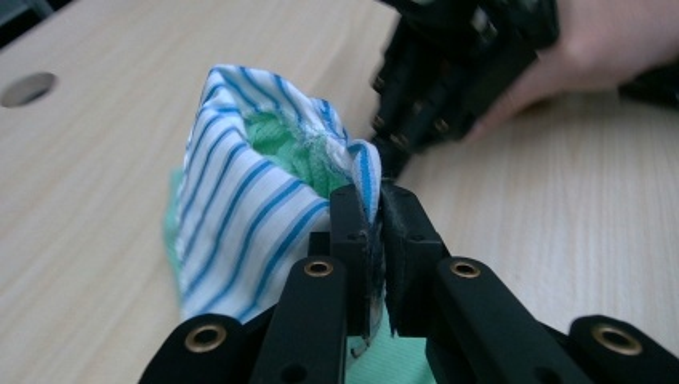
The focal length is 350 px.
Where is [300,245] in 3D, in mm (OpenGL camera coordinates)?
(-12, -17, -109)

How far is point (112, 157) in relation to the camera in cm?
25.8

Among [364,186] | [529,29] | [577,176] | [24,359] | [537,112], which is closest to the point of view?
[364,186]

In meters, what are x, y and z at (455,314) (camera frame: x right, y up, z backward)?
(0.020, -0.021, -0.061)

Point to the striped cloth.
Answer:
[241,216]

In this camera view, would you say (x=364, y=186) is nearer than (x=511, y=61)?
Yes

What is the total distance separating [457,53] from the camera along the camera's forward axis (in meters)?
0.164

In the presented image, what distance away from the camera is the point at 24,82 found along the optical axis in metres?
0.326

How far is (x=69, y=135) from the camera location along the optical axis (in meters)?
0.276

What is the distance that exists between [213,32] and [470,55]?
0.917 ft

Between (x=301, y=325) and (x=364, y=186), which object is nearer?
(x=301, y=325)

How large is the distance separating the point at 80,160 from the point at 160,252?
0.117 meters

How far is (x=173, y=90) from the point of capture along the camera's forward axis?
0.981ft

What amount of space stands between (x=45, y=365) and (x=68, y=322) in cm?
2.1

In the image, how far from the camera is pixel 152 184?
24.0 cm

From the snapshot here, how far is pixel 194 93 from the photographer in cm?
29.4

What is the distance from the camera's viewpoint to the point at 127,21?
1.222 feet

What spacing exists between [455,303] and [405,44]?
15.6 cm
